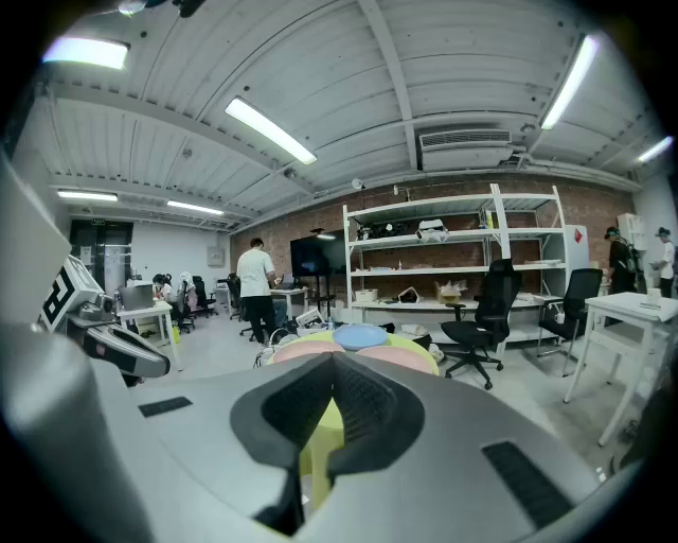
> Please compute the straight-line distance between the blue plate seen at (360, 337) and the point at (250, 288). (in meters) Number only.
1.81
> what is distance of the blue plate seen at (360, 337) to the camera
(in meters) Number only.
0.73
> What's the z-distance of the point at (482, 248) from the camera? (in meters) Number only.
1.85
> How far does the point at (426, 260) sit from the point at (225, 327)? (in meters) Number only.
4.09
